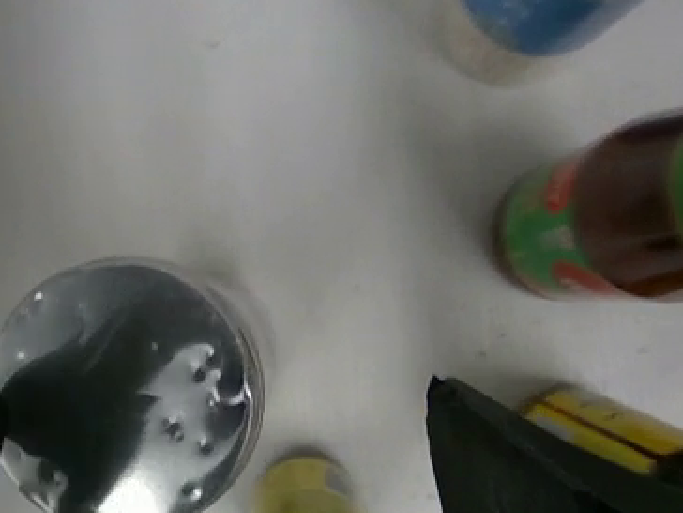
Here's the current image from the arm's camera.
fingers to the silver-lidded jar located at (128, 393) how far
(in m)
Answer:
Approx. 0.017 m.
